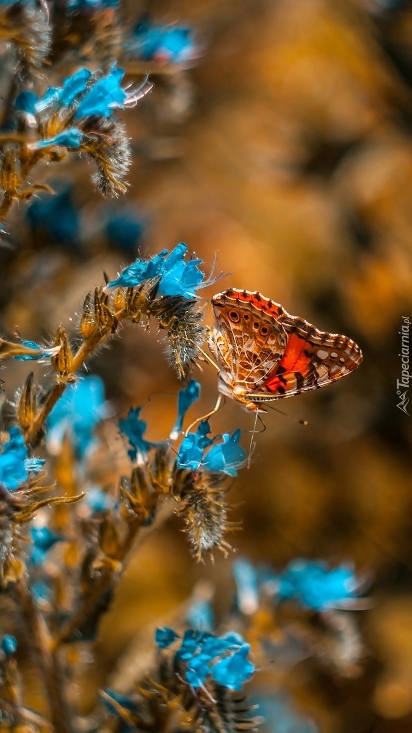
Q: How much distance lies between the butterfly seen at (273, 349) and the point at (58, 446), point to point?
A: 5.9 cm.
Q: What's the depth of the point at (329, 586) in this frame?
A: 26.2 cm.
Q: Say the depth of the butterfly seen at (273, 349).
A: 23.7 cm.
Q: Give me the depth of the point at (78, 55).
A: 25.5 cm.
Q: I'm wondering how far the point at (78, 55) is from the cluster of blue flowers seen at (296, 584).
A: 13.5 cm.
